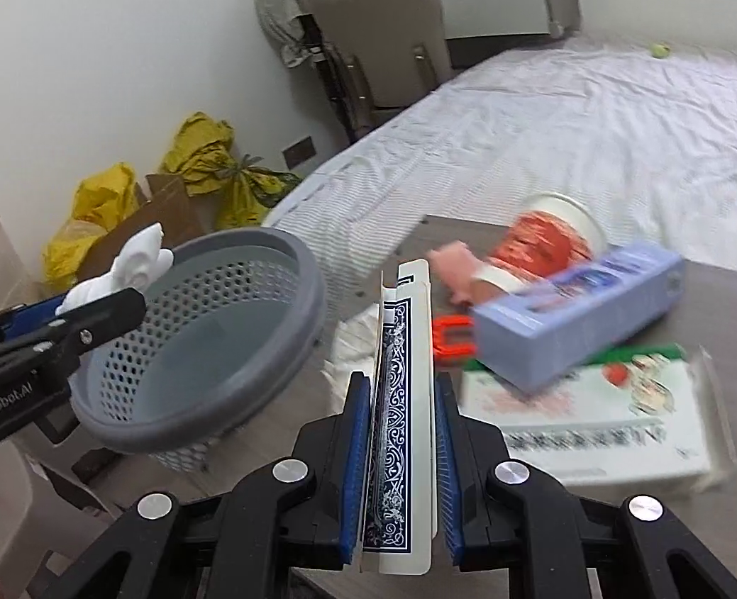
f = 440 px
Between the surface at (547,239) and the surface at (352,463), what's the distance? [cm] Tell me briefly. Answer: Estimated: 21.4 centimeters.
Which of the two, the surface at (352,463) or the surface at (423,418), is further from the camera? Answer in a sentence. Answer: The surface at (423,418) is more distant.
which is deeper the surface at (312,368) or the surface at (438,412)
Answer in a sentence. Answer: The more distant is the surface at (312,368).
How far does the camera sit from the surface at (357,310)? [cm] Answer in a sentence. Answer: Its depth is about 34.8 centimeters.
